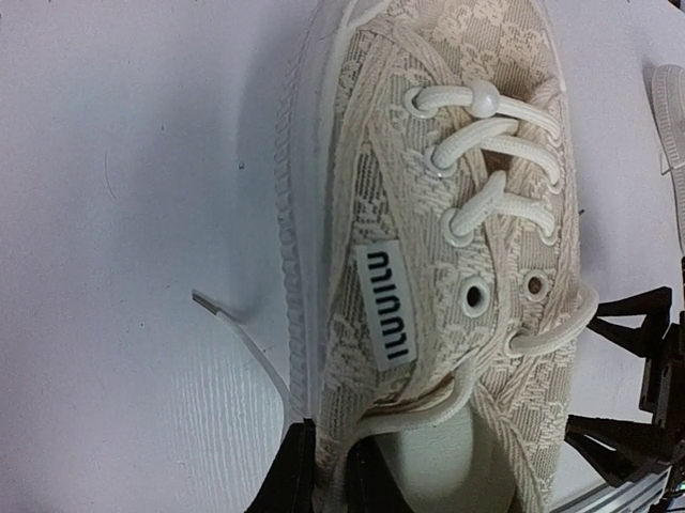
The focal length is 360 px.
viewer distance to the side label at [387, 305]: 2.9 inches.
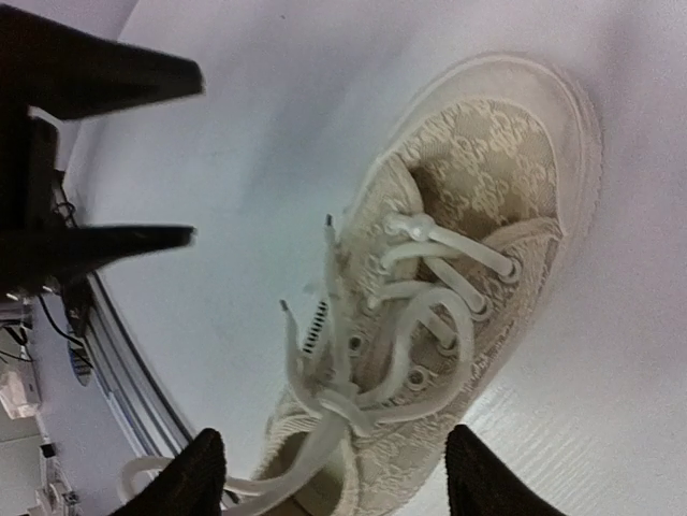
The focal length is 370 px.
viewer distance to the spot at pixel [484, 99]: 4.6 inches.
